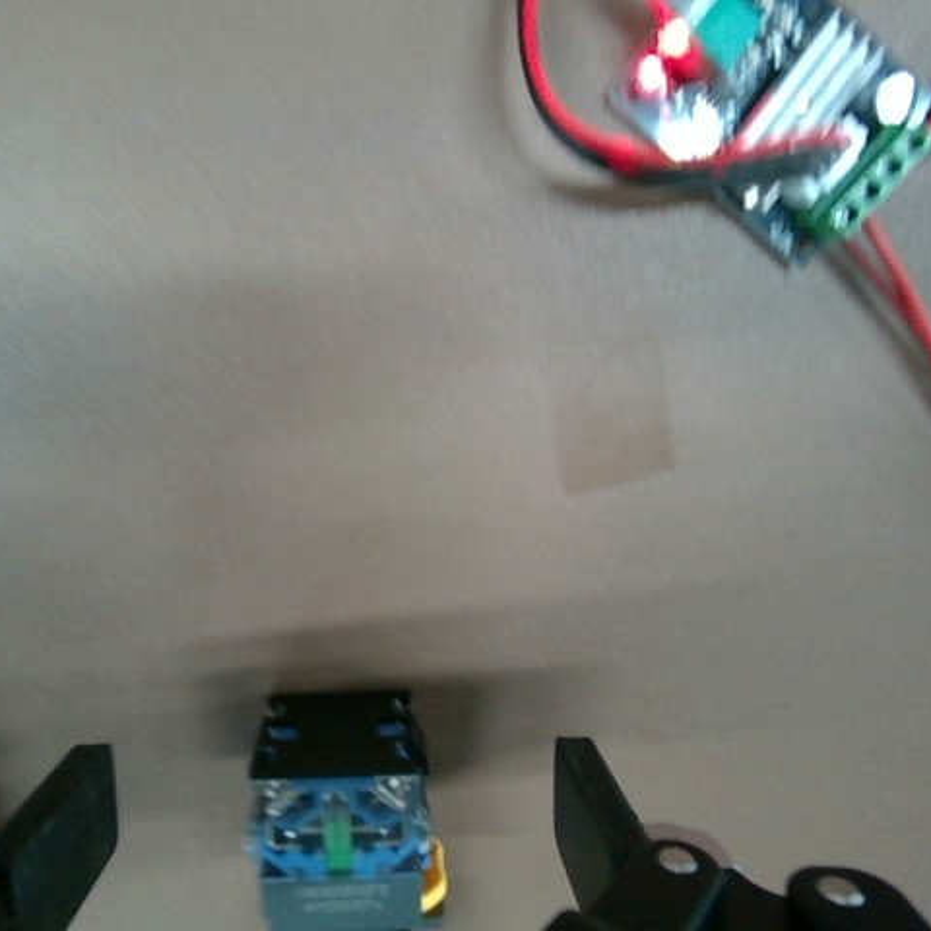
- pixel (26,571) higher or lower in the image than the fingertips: Higher.
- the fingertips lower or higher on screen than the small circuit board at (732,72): Lower.
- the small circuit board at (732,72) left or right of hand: Right.
